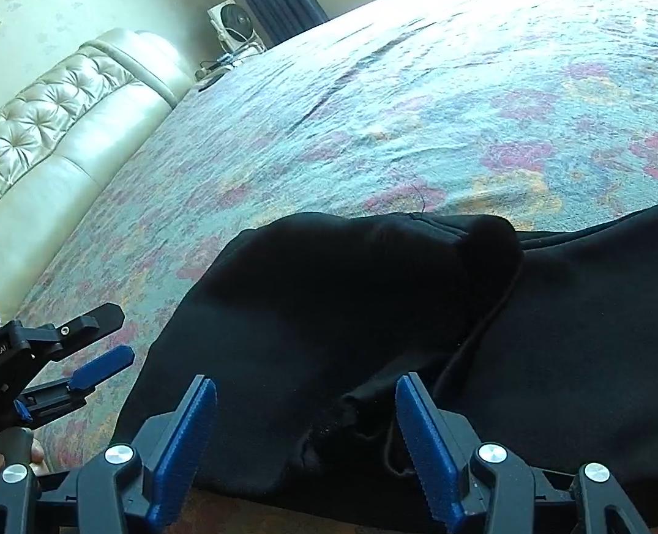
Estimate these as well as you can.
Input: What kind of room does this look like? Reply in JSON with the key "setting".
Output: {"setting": "bedroom"}
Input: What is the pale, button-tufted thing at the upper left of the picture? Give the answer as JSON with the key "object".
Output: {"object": "padded headboard"}
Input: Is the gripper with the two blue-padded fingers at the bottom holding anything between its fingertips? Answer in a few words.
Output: No, its fingers are open
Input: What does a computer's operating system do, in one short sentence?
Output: It manages the hardware and lets other programs run.
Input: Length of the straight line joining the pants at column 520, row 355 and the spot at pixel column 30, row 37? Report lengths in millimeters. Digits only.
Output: 2143
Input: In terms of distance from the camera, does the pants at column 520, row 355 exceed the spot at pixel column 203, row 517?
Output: no
